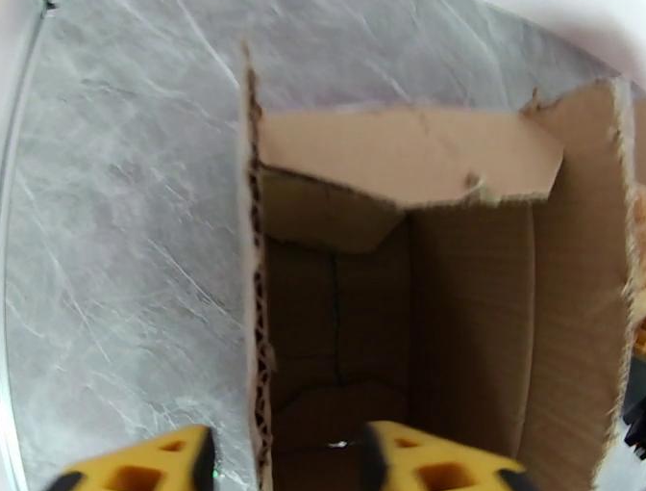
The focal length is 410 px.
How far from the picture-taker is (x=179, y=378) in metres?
0.295

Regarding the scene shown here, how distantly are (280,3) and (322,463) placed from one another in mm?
386

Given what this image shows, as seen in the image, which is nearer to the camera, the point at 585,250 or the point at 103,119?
the point at 585,250

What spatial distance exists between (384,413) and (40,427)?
31.1 centimetres

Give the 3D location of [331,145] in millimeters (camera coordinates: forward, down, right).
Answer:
(126, -31, 3)

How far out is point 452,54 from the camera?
1.126 ft

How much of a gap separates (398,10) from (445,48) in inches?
2.29

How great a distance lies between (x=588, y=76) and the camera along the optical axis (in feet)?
1.279

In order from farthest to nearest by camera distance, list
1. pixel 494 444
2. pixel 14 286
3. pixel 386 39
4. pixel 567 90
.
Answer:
pixel 567 90, pixel 386 39, pixel 14 286, pixel 494 444

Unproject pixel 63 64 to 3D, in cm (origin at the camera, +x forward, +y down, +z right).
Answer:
(26.8, -15.7, -22.2)

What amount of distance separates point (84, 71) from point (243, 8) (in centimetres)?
14.9

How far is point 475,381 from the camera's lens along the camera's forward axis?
0.225m

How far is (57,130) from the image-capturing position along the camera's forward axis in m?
0.270

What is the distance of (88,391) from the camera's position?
0.277 meters

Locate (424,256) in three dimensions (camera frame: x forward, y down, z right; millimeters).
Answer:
(297, 8, 76)

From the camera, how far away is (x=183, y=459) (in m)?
0.069

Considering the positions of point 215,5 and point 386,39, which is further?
point 386,39

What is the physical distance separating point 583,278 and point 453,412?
151 millimetres

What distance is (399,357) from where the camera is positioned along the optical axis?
325 millimetres

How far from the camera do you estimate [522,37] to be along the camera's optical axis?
364 millimetres

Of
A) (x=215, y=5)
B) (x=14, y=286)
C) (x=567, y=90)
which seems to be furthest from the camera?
(x=567, y=90)

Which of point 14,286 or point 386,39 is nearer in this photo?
point 14,286

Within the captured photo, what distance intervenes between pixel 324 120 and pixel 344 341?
0.714ft
